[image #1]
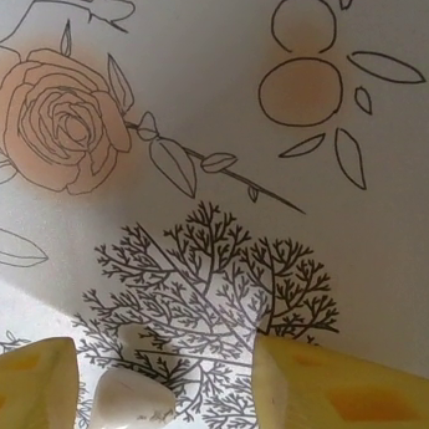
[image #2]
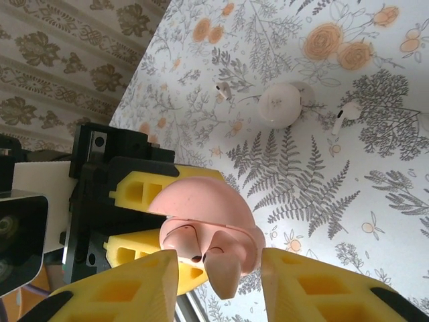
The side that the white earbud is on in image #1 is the left.
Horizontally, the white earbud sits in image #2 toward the right.
